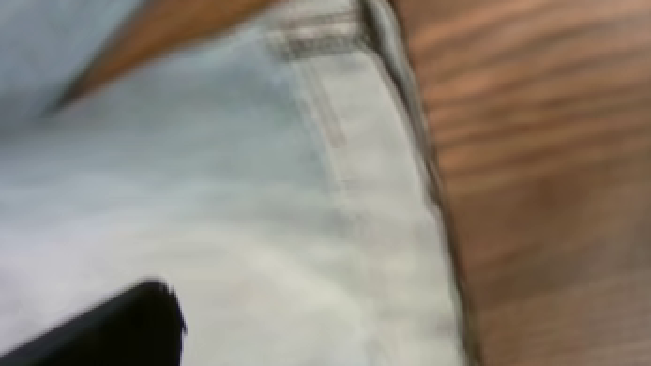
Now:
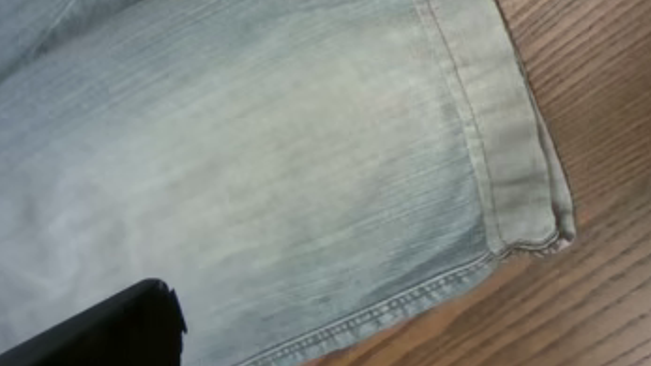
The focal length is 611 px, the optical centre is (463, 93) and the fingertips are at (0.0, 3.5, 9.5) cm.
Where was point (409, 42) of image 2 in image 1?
[337, 262]
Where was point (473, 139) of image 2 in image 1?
out of view
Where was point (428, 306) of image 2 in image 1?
out of view
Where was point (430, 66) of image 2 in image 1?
[358, 298]
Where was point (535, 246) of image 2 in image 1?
out of view
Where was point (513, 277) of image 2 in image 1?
out of view
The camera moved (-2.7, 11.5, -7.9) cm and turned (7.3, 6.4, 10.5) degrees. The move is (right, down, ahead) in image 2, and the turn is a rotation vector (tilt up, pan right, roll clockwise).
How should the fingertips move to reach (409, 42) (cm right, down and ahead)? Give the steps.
Match in image 1: (337, 262)
Lens distortion: small
Without the rotation = (337, 262) rotated by (-7.3, -6.4, -10.5) degrees = (300, 384)
Disparity in y = 384 − 42 = 342 px
Pixels from centre = 384 − 93 = 291 px
Depth = (focal length × move down − pixels from centre × move ahead) ÷ disparity = (611 × 11.5 − 291 × (-7.9)) ÷ 342 = (7026.5 − (-2298.9)) ÷ 342 = 9325.4 ÷ 342 = 27.3 cm
Right of the camera = (x − centre x) × depth ÷ focal length = (409 − 463) × 27.3 ÷ 611 = -2.4 cm
Down from the camera = (y − centre y) × depth ÷ focal length = (42 − 93) × 27.3 ÷ 611 = -2.3 cm
Offset = (right, down, depth) − fingertips = (-2.4, -2.3, 27.3) − (0.0, 3.5, 9.5) = (-2.4, -5.8, 17.8) cm
Between the fingers? no
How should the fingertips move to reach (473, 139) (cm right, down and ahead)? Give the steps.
Match in image 1: out of view, so can't triangulate
Depth by eye ≈ 26.7 cm
Right of the camera = (x − centre x) × depth ÷ focal length = (473 − 463) × 26.7 ÷ 611 = 0.4 cm
Down from the camera = (y − centre y) × depth ÷ focal length = (139 − 93) × 26.7 ÷ 611 = 2.0 cm
Offset = (right, down, depth) − fingertips = (0.4, 2.0, 26.7) − (0.0, 3.5, 9.5) = (0.4, -1.5, 17.2) cm
Between the fingers? no
